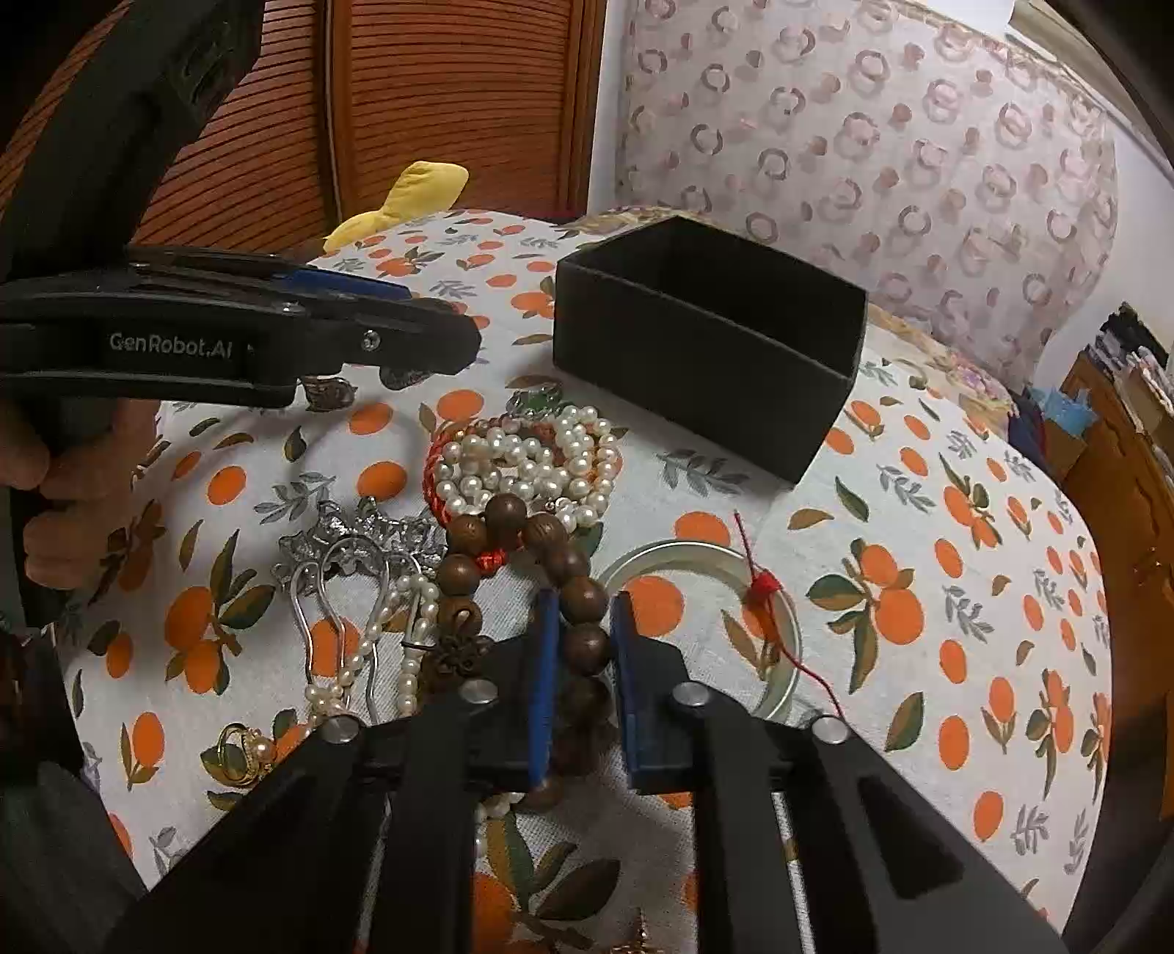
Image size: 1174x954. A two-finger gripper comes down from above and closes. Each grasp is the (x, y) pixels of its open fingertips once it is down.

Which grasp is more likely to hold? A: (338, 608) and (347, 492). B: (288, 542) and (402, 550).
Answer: A

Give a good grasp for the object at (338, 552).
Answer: [[340, 596], [347, 500]]

